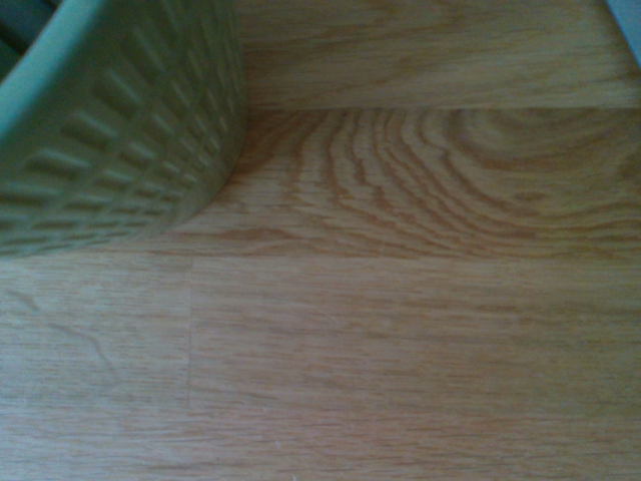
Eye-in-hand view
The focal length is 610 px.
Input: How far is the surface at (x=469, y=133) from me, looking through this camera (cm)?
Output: 20.1 cm
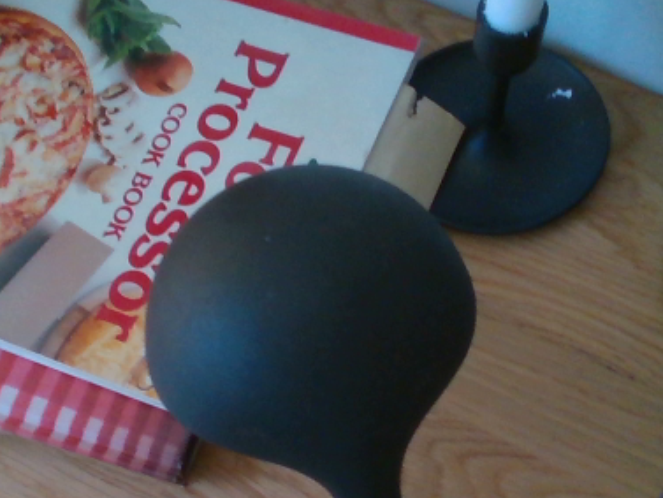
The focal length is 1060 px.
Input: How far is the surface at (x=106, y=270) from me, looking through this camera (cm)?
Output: 48.3 cm
